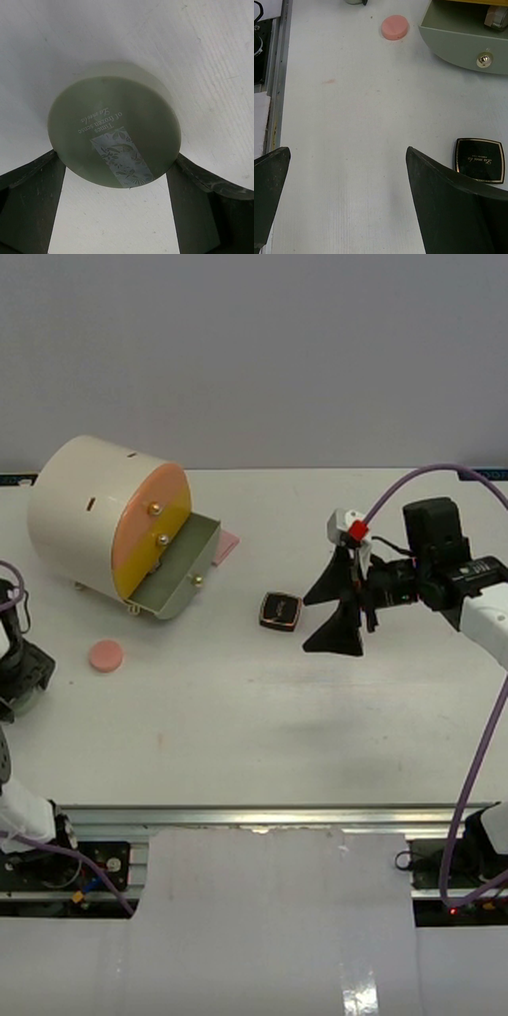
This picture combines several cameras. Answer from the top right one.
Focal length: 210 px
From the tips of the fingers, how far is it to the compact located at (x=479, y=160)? ~24.3 cm
